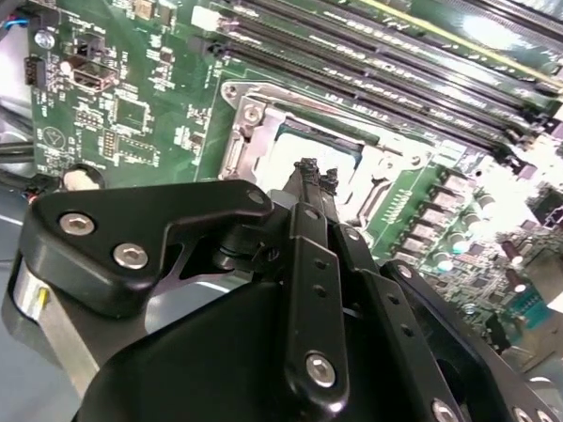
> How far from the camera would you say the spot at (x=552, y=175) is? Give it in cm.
17.9
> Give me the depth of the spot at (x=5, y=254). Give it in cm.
20.3
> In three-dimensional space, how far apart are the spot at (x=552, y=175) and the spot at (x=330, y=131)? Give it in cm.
11.0
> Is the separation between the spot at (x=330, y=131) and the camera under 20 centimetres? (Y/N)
Y.
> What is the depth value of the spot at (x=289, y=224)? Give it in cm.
11.1
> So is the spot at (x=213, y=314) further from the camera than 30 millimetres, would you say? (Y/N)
Y.
